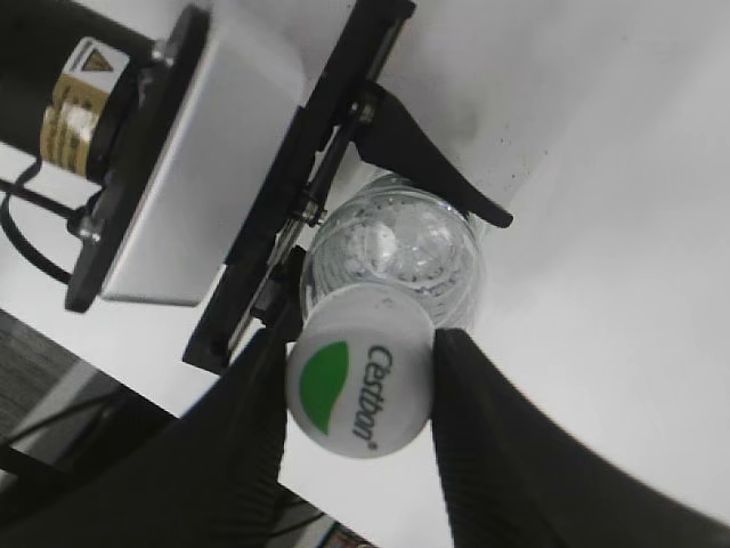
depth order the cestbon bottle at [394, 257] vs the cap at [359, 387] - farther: The cestbon bottle.
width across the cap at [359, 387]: 3 centimetres.
